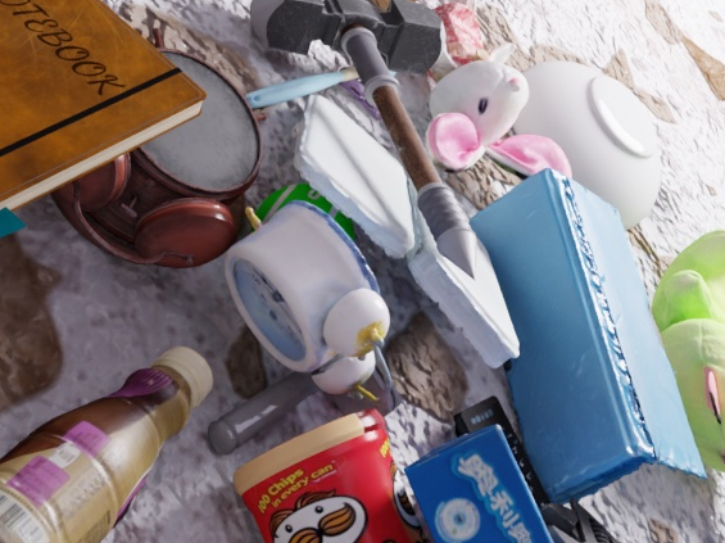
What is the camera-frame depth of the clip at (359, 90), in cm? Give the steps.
Edge pixels: (340, 69), (375, 117)
Actual size across the view ≈ 4.7 cm
Size in pixels = √((375 − 340)² + (117 − 69)²) = 59 px
Focal length ≈ 1180 px
Depth = focal length × actual size / size in pixels = 1180 × 4.7 / 59 = 94.0 cm
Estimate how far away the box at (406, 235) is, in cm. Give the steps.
Edge pixels: (303, 119), (518, 342)
Actual size across the view ≈ 20.6 cm
Size in pixels = √((518 − 303)² + (342 − 119)²) = 310 px
Depth = focal length × actual size / size in pixels = 1180 × 20.6 / 310 = 78.4 cm
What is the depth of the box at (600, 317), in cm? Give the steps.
Edge pixels: (524, 179), (619, 478)
Actual size across the view ≈ 23.2 cm
Size in pixels = √((619 − 524)² + (478 − 179)²) = 314 px
Depth = focal length × actual size / size in pixels = 1180 × 23.2 / 314 = 87.2 cm
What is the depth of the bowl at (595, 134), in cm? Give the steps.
Edge pixels: (524, 71), (658, 191)
Actual size across the view ≈ 16.6 cm
Size in pixels = √((658 − 524)² + (191 − 71)²) = 180 px
Depth = focal length × actual size / size in pixels = 1180 × 16.6 / 180 = 108.8 cm
